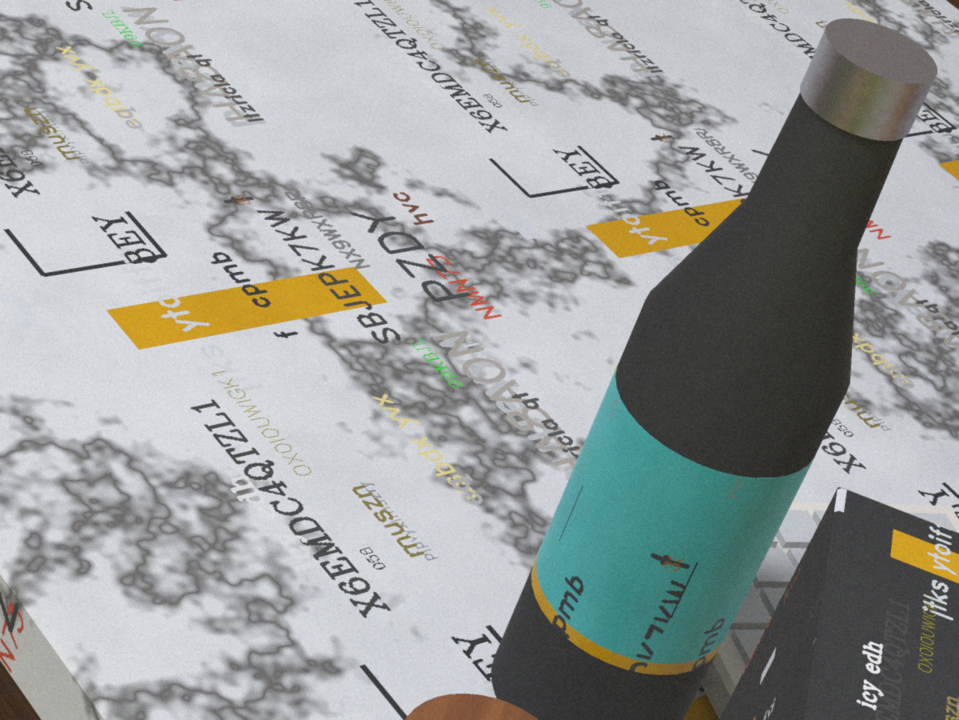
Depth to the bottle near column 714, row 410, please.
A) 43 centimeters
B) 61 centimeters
B)
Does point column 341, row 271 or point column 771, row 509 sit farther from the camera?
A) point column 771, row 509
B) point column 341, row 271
B)
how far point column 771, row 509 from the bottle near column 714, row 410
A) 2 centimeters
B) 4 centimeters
B)
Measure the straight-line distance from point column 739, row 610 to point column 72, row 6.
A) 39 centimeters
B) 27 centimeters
A)
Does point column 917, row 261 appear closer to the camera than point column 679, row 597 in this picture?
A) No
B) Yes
A)
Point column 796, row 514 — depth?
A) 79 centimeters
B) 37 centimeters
A)
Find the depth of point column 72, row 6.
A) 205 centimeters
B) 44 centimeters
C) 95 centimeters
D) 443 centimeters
C)
